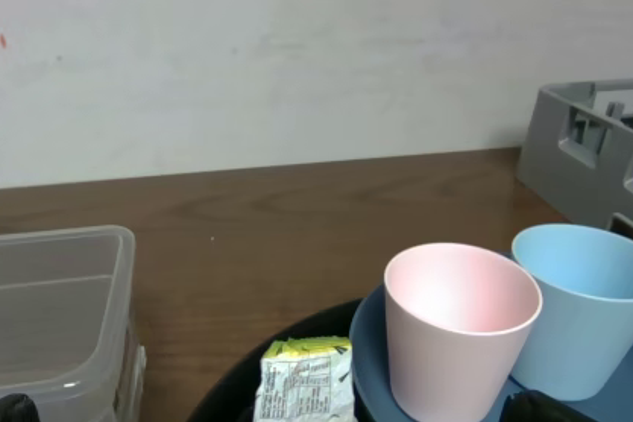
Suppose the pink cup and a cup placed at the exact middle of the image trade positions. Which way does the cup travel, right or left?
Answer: right
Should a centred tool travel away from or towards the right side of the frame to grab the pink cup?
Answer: towards
